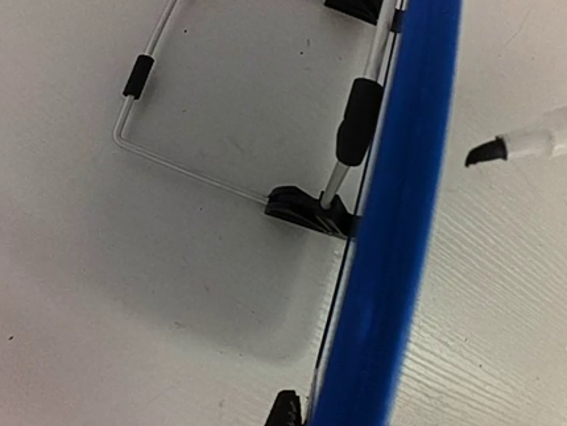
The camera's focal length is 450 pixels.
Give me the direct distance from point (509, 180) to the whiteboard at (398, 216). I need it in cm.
Around 28.4 cm.
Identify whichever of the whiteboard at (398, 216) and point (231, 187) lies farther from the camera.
It's point (231, 187).
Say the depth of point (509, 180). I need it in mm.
The camera is 294 mm from point (509, 180).
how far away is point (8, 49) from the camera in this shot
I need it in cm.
Roughly 25.2 cm.
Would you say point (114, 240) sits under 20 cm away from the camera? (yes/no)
no
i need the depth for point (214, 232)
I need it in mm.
Approximately 253 mm.
